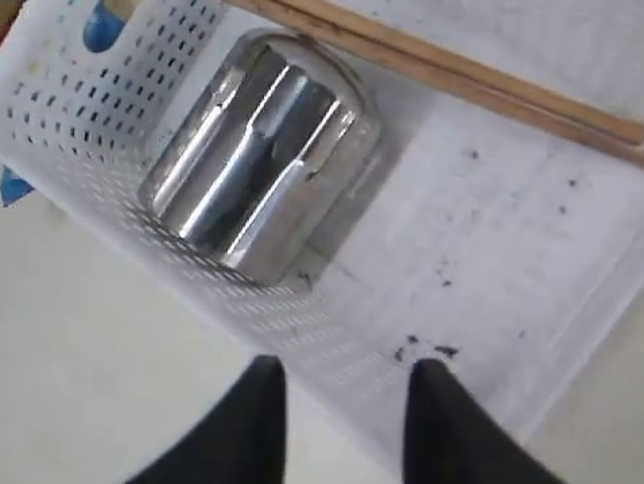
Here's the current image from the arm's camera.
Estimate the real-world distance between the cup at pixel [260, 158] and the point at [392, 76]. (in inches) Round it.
~3 inches
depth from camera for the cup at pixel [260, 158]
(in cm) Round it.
~23 centimeters
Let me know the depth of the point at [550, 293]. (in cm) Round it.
~25 centimeters
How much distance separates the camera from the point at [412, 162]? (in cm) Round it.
~27 centimeters
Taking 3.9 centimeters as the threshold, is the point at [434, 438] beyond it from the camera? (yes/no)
yes
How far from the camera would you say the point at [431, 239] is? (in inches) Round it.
~11 inches
